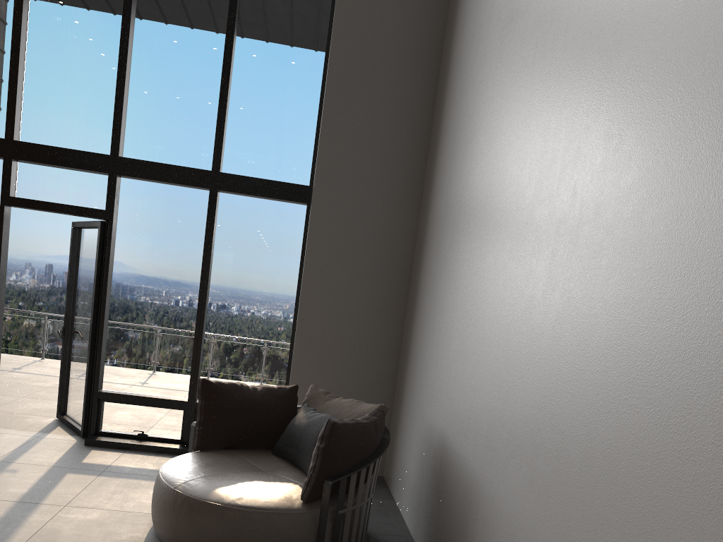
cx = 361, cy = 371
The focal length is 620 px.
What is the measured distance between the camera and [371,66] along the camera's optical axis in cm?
526

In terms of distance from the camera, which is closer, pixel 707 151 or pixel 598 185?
pixel 707 151

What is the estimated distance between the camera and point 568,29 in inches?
102

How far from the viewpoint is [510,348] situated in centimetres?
281

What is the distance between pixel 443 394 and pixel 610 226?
78.4 inches

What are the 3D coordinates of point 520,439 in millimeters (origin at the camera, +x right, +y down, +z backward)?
(662, 282, -2569)

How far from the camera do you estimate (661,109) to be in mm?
1814

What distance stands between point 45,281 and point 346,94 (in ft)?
65.1

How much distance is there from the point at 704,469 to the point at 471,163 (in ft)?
9.54

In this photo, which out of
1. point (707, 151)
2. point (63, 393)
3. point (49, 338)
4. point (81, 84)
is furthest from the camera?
point (49, 338)

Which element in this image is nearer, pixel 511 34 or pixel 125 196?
pixel 511 34

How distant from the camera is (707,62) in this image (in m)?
1.62

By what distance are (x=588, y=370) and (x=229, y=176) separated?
4.21 m

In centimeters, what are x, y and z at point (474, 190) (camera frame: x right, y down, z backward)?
(69, -110, -375)

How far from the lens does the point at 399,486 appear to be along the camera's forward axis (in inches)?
194

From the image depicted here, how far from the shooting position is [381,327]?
5545 mm

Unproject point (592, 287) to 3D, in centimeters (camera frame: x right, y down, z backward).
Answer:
(79, -29, -211)

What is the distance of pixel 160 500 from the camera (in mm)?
3600

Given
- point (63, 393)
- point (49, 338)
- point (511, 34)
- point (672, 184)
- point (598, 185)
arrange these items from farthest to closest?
point (49, 338) → point (63, 393) → point (511, 34) → point (598, 185) → point (672, 184)

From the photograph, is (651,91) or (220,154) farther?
(220,154)

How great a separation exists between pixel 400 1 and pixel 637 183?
13.9 feet

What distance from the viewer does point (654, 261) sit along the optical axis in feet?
5.76

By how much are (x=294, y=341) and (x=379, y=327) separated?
791 mm
